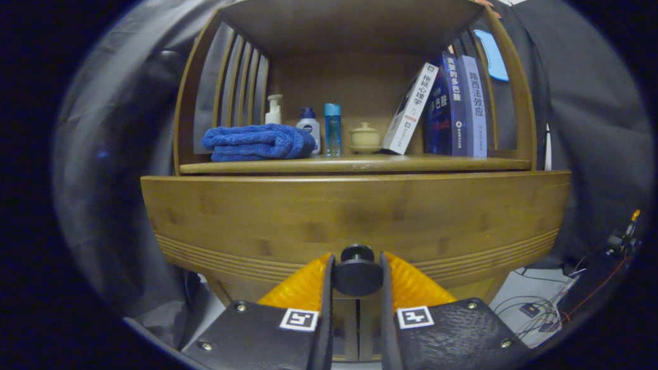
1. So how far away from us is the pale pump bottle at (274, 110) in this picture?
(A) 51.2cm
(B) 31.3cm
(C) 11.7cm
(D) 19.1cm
A
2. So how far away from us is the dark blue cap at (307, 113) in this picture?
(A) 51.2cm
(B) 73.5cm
A
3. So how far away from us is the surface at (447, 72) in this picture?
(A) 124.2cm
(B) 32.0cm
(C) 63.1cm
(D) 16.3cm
B
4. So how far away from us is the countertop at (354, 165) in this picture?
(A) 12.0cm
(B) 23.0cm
B
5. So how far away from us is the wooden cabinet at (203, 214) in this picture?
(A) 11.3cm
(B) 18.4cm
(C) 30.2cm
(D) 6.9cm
B
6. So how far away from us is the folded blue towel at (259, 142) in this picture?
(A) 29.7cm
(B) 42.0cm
A
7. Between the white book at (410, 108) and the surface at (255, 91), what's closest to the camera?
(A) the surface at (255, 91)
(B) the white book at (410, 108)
B
